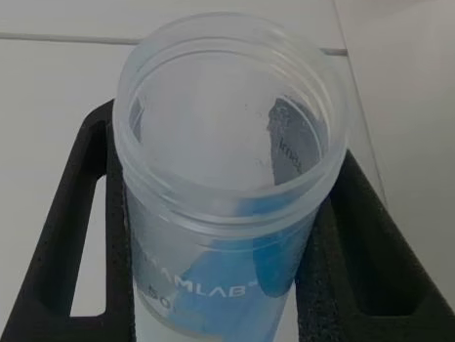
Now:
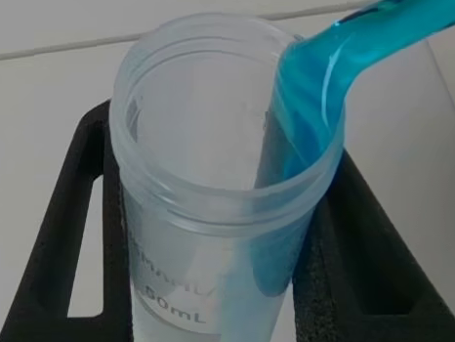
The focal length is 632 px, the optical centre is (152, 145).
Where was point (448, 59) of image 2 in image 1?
[375, 114]
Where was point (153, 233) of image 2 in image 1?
on the gripper
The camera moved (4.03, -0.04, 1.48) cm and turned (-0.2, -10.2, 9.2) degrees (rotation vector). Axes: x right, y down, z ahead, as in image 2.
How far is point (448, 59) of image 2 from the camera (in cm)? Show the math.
In image 1: (375, 114)
Lens distortion: small
Corrected for the turn = (375, 114) rotated by (0.2, 10.2, -9.2) degrees = (502, 61)
Disparity in x = 502 − 448 = 54 px
Pixels from centre = 502 − 152 = 350 px
Depth = (focal length × move right − pixels from centre × move ahead) ÷ disparity = (632 × 4.03 − 350 × 1.48) ÷ 54 = (2546.96 − 518) ÷ 54 = 2028.96 ÷ 54 = 37.6 cm
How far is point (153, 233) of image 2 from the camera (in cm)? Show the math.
In image 1: it moves with the camera, so can't triangulate
Depth ≈ 9.8 cm
